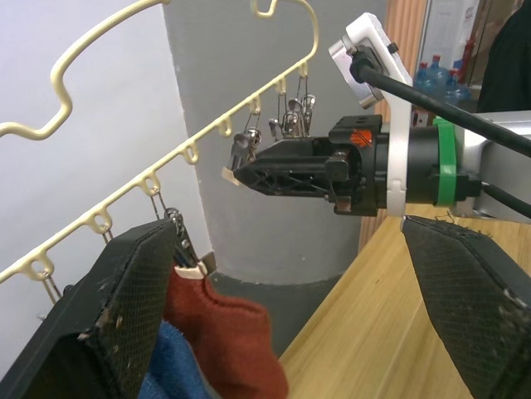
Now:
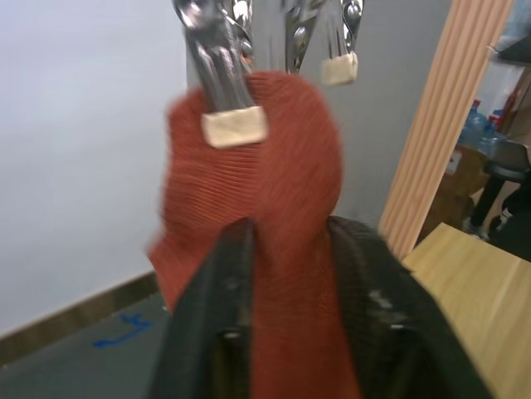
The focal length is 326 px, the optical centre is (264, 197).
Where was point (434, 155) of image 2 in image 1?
hidden
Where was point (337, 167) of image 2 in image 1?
moved
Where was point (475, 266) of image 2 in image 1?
[436, 210]
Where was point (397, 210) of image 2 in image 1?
hidden
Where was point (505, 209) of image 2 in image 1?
hidden
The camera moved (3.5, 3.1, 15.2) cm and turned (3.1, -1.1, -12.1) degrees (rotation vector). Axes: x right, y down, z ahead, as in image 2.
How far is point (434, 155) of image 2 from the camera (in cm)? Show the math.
Match in image 1: hidden, so can't triangulate
Estimated depth ≈ 31.9 cm
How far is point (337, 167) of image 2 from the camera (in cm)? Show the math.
Match in image 1: it moved, so can't triangulate
Estimated depth ≈ 9.8 cm
